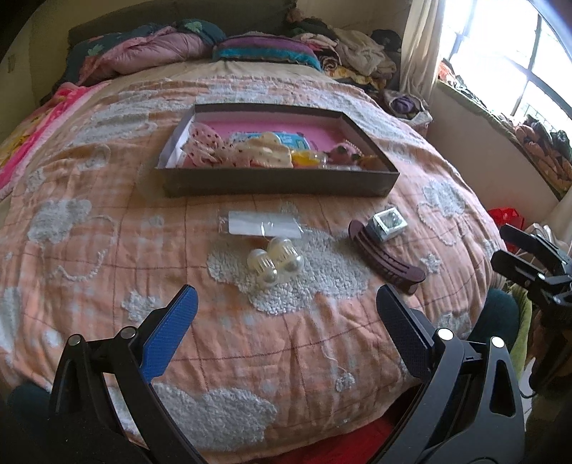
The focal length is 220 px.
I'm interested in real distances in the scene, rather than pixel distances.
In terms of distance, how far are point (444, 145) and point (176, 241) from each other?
195.8cm

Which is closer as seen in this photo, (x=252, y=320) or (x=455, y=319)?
(x=252, y=320)

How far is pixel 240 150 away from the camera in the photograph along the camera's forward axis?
25.6cm

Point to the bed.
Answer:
[107,250]

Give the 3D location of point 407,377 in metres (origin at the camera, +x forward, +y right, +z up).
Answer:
(0.171, 0.133, -0.165)

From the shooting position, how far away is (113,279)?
15.5cm

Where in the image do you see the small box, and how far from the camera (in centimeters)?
(389,222), 24.2 centimeters

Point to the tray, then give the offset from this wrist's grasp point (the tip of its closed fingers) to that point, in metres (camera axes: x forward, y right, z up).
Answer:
(278,183), offset (0.112, -0.008, 0.084)

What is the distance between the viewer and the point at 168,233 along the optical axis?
198 mm

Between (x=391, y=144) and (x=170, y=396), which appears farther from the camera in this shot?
(x=391, y=144)

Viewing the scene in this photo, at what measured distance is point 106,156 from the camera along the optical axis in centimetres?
25.7

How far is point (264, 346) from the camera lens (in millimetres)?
157

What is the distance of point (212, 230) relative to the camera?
211 millimetres

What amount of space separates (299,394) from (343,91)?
856 mm

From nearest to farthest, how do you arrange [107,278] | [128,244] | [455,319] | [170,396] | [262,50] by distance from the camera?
[170,396] < [107,278] < [128,244] < [455,319] < [262,50]

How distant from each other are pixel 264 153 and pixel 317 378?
247 millimetres

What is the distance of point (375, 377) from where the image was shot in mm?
161

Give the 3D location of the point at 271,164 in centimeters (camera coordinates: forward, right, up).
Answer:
(26.0, -1.7, 7.6)

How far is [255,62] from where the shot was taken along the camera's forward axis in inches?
36.55

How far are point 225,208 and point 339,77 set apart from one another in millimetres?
1689
